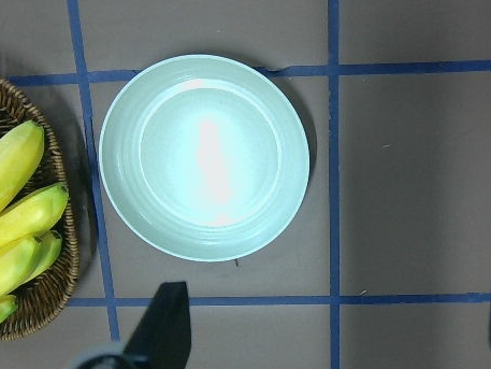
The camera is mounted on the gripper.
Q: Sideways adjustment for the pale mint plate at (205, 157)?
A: 0.113m to the left
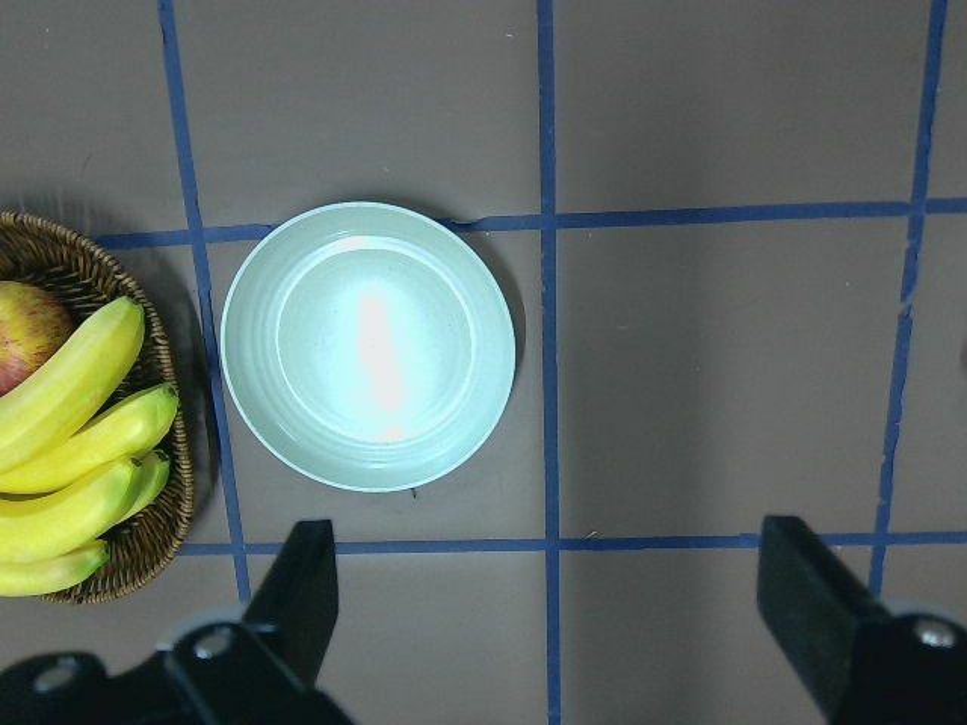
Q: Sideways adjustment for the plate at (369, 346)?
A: 0.106m to the left
